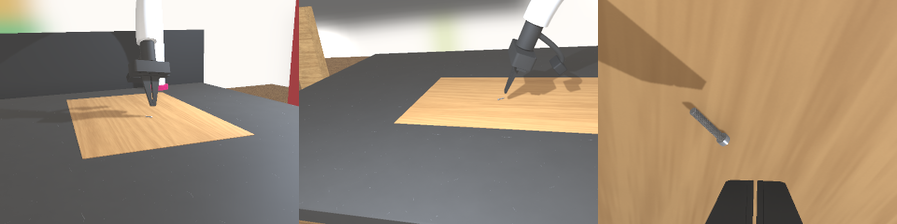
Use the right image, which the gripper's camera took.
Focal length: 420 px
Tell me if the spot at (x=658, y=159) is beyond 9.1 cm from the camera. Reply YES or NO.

YES.

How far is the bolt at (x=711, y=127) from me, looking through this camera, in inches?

Around 6.2 in.

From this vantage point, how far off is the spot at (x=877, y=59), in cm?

Around 12.1 cm.

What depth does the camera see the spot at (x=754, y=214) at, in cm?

Around 22.0 cm.

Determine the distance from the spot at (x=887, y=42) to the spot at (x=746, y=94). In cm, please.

Around 4.9 cm.

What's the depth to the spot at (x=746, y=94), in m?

Around 0.143 m.

